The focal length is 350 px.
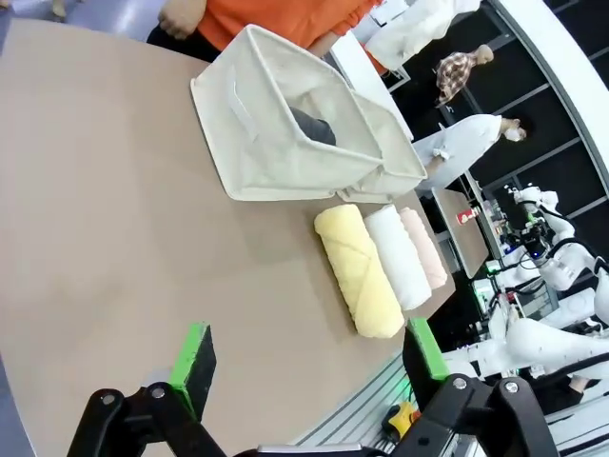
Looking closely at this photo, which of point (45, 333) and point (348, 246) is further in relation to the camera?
point (348, 246)

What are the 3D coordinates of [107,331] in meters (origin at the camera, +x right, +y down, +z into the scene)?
(-0.174, 0.086, 0.262)

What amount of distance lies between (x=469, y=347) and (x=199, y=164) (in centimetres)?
90.9

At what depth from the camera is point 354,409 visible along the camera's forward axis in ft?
2.227

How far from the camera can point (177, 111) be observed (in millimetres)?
445

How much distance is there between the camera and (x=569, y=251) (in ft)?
3.126

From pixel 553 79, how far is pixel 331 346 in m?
4.739

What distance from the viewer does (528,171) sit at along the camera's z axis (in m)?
3.812

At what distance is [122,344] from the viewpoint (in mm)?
268

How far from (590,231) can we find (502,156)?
62.56 inches

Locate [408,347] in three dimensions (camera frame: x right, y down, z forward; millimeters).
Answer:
(42, 46, 131)

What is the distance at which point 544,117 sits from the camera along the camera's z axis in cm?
356.7

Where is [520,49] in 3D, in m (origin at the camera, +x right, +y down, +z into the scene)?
(2.966, -2.533, 3.568)

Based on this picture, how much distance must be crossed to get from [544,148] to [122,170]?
4803 millimetres

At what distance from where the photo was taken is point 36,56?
285 millimetres

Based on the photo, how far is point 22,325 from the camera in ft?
0.666

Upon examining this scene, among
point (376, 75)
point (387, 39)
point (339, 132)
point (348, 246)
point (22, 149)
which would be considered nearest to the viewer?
point (22, 149)

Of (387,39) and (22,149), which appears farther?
(387,39)

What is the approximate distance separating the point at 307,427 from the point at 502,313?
2.292 meters

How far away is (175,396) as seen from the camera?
9.0 cm

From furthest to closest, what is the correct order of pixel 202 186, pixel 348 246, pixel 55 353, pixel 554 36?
pixel 554 36 > pixel 348 246 > pixel 202 186 > pixel 55 353

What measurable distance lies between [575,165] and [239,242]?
15.533ft

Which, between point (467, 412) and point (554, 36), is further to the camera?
point (554, 36)
